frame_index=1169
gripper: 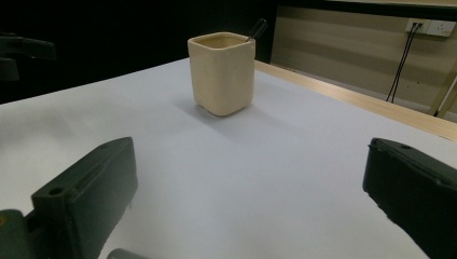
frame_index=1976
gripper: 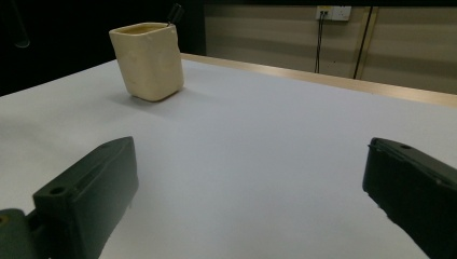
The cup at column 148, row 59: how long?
5.4 in.

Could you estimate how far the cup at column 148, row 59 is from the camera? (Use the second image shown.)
13.5 in.

